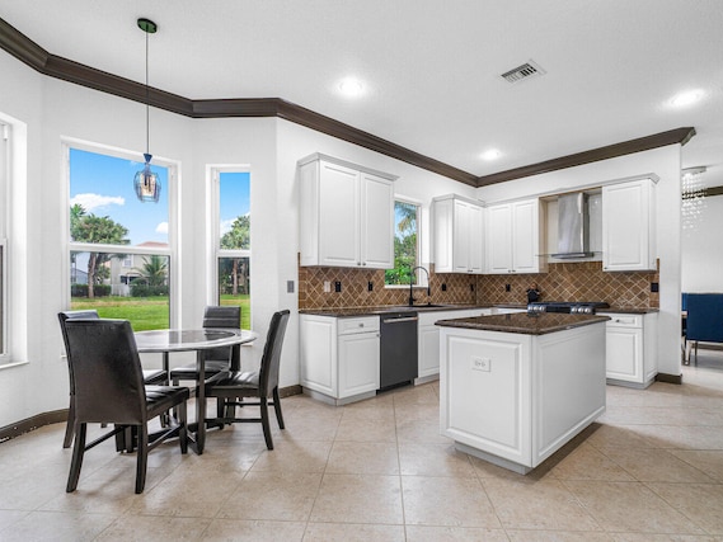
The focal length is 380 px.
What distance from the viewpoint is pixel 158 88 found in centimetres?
342

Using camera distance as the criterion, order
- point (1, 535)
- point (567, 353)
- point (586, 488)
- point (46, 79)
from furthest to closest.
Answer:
point (46, 79), point (567, 353), point (586, 488), point (1, 535)

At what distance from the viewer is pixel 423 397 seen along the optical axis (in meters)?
3.73

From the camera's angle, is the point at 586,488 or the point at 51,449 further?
the point at 51,449

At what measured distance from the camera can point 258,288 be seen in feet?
12.1

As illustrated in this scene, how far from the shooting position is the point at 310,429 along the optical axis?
9.50 feet

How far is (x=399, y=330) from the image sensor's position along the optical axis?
3.97 m

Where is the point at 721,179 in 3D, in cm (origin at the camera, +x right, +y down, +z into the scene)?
(580, -147, 615)

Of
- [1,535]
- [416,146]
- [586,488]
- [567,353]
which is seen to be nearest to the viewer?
[1,535]

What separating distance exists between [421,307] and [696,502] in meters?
2.85

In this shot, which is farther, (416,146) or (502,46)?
(416,146)

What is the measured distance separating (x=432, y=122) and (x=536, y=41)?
4.91ft

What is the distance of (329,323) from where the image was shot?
348cm

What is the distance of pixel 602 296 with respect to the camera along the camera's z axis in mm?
4827

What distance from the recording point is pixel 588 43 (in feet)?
8.94

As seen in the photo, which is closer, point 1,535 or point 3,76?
point 1,535

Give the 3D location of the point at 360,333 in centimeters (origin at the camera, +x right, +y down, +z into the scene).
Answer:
(-1, 59, 361)

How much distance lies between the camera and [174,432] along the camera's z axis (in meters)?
2.51

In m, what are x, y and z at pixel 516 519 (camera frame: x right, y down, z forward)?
(0.72, 1.16, 1.78)

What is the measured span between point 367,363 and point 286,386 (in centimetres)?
82

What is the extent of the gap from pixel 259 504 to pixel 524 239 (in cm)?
468

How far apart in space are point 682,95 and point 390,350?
3574mm

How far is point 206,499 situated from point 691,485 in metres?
2.59
